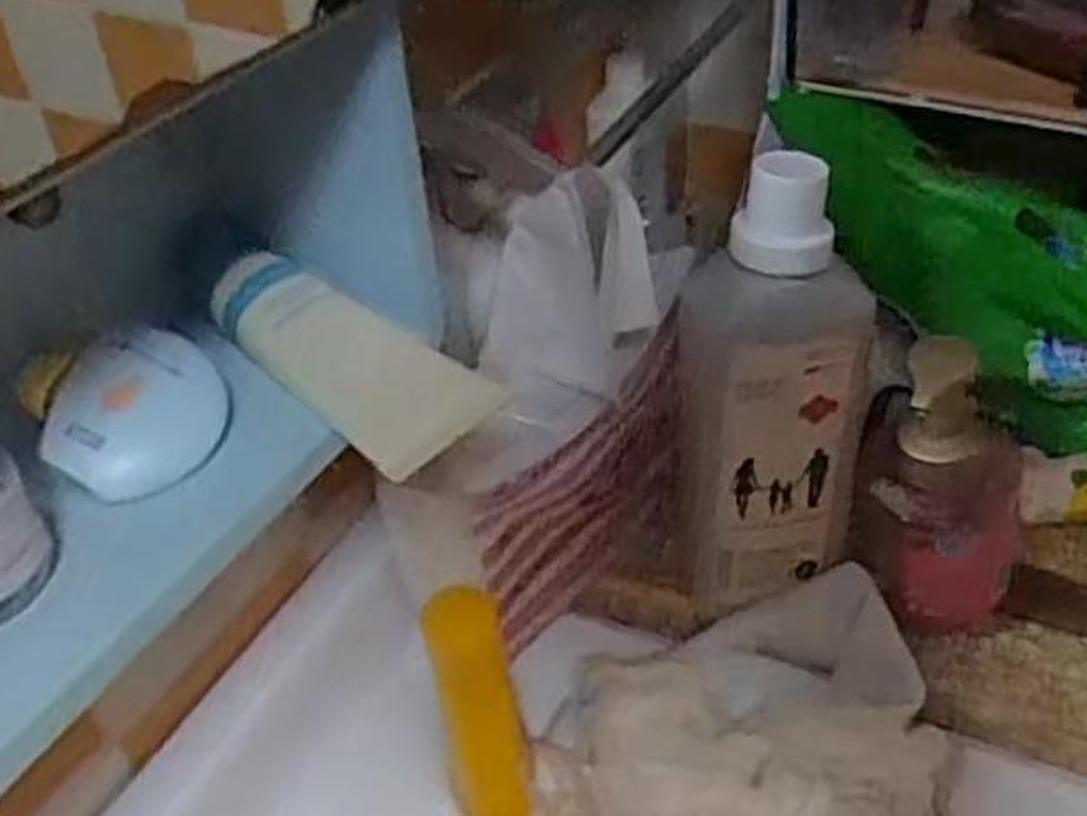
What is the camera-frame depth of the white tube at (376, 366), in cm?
45.4
